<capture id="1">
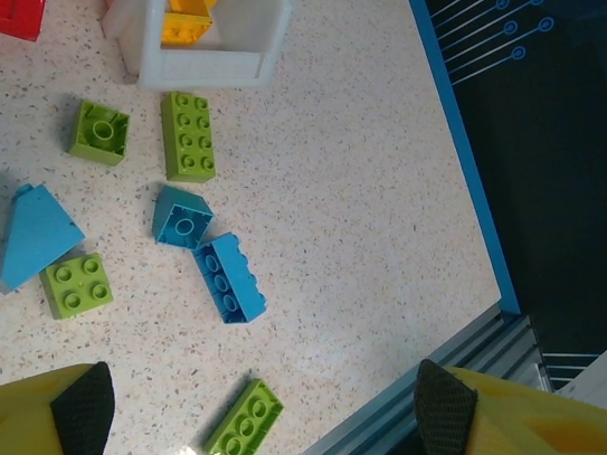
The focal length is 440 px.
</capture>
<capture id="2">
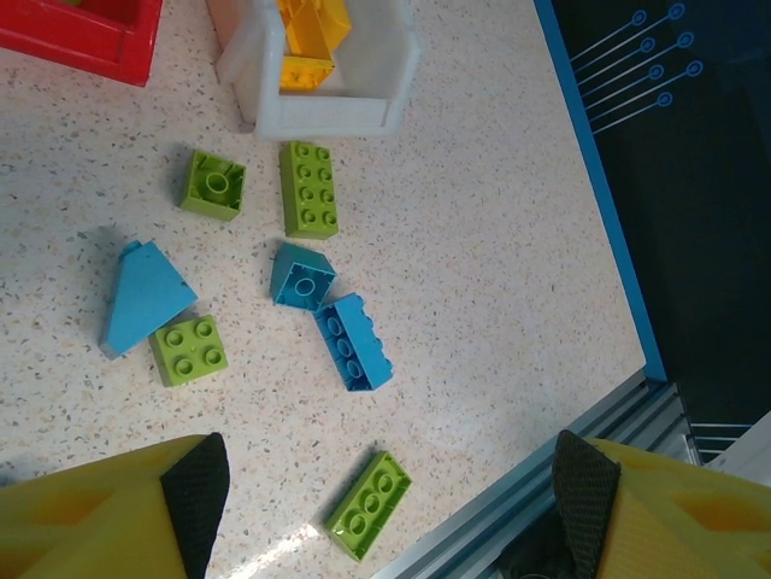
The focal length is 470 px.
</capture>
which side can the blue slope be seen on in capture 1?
Left
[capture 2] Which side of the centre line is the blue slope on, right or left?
Left
